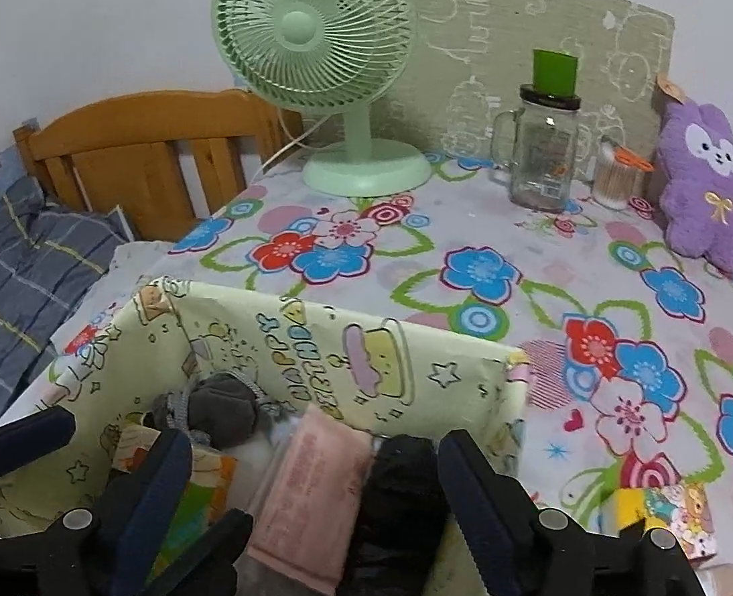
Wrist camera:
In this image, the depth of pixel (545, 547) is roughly 65 mm.
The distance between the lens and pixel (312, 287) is 359 mm.
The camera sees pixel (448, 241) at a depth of 411 mm.
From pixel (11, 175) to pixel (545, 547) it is 1451 mm.
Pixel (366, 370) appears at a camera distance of 190 mm.
